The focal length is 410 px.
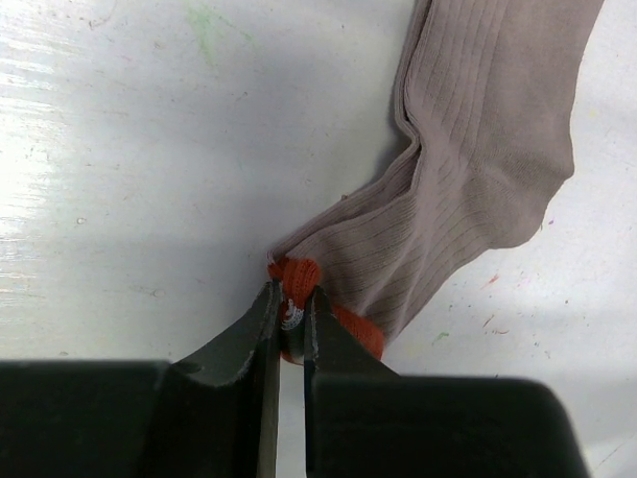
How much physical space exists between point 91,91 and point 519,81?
6.00 inches

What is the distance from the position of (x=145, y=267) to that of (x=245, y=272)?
0.035m

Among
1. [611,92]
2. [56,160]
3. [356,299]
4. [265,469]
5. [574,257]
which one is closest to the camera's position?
[265,469]

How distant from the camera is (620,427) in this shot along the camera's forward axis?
14.57 inches

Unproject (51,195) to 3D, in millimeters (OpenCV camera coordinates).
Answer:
(-77, -12, 115)

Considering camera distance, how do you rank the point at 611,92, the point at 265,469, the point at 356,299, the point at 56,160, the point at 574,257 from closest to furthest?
the point at 265,469
the point at 56,160
the point at 356,299
the point at 611,92
the point at 574,257

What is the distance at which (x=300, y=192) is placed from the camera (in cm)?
14.6

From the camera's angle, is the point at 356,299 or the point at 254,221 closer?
the point at 254,221

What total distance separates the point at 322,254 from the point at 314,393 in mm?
123

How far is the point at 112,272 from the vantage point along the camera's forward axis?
0.131 m

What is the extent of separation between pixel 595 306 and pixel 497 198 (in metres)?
0.143

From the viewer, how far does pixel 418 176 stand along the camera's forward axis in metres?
0.157

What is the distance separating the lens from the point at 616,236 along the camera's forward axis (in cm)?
23.8

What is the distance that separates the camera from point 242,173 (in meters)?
0.135

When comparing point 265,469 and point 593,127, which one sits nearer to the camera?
point 265,469

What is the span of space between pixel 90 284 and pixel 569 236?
229mm

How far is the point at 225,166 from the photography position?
13.2 centimetres

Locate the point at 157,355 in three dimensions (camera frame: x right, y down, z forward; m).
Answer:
(-0.060, 0.043, 0.150)

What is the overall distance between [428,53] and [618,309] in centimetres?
24.1

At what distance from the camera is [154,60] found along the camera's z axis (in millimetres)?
112

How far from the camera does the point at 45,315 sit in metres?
0.128

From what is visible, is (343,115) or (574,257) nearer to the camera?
(343,115)

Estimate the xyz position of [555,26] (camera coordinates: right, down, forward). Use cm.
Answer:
(9.1, -8.2, 15.8)
